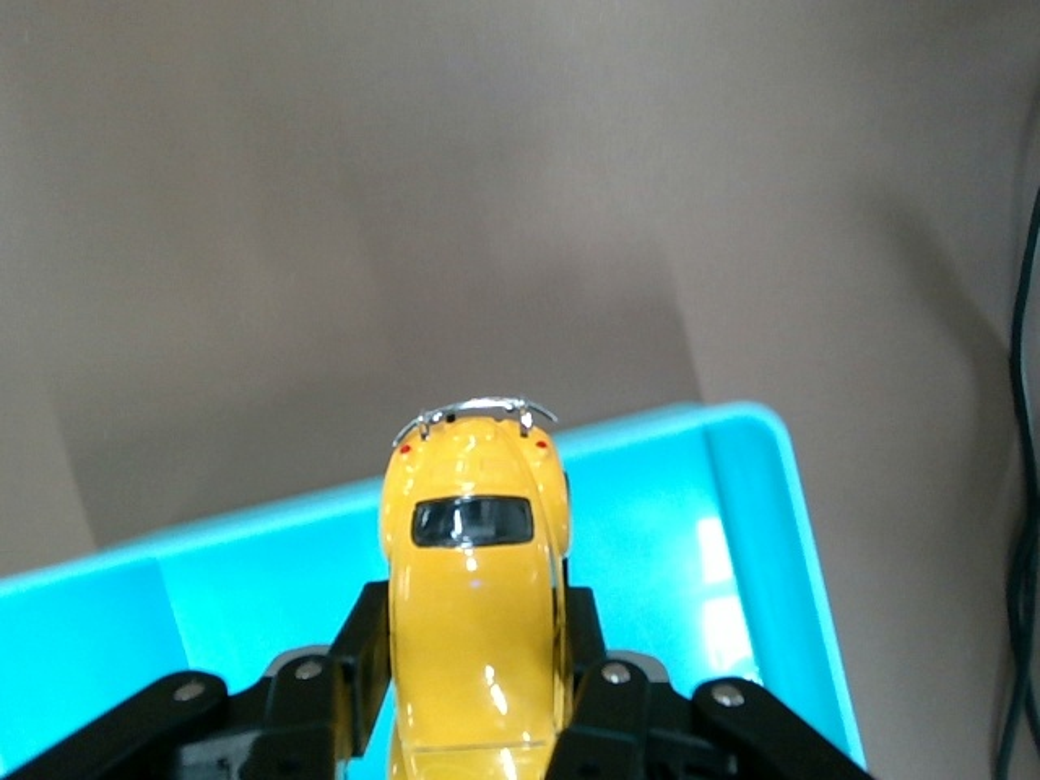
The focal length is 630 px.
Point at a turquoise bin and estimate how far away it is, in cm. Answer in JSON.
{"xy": [694, 551], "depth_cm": 31.0}
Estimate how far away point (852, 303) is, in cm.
29.1
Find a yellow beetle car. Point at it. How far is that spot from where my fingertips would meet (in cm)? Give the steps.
Where the fingertips would meet: at (482, 621), depth ≈ 16.4 cm
Yellow beetle car: at (475, 515), depth ≈ 14.2 cm
Ahead = object depth − fingertip depth = 14.2 − 16.4 = -2.2 cm
Right of the fingertips ≈ 0.0 cm
Down from the fingertips ≈ -3.2 cm
Straight-line distance = √(ahead² + right² + down²) = √((-2.2)² + 0.0² + (-3.2)²) = 3.9 cm
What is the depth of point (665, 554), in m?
0.31
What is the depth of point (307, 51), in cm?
30.6
